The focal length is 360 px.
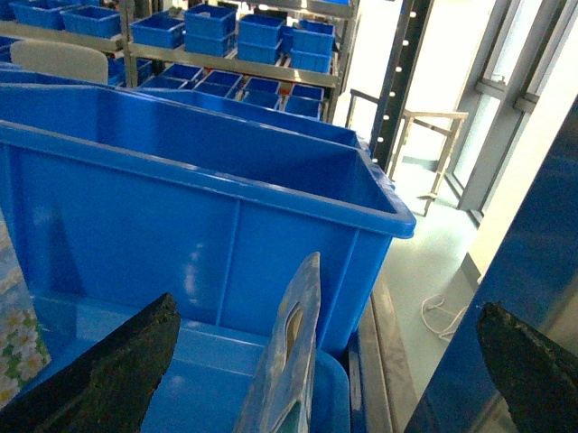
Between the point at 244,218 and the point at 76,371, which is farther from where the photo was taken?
the point at 244,218

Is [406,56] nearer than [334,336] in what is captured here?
No

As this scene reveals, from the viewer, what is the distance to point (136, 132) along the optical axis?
60.7cm

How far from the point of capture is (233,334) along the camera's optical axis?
0.332 meters

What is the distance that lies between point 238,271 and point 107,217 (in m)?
0.118

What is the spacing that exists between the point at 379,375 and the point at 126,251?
0.248 meters

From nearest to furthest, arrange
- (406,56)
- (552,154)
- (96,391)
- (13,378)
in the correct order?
1. (96,391)
2. (552,154)
3. (13,378)
4. (406,56)

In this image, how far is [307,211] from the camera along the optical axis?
0.286 meters

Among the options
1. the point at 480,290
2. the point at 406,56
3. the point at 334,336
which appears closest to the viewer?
the point at 480,290

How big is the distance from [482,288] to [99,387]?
0.559ft

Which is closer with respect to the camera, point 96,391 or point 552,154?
point 96,391

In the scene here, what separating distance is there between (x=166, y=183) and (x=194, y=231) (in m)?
0.045

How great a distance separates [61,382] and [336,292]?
0.885 feet

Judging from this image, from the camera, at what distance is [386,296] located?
466 mm

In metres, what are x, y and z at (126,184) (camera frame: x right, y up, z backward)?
(-0.138, 0.034, -0.291)

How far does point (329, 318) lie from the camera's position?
33.6 centimetres

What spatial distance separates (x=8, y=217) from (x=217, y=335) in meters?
0.198

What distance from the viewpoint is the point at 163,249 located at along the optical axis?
31.3 centimetres

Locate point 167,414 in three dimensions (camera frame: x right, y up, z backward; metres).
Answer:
(-0.102, -0.148, -0.283)

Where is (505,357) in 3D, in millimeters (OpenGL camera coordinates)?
(51, -32, -89)

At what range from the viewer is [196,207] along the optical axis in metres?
0.296

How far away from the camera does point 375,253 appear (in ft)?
1.010

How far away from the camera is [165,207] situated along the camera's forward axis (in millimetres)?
298
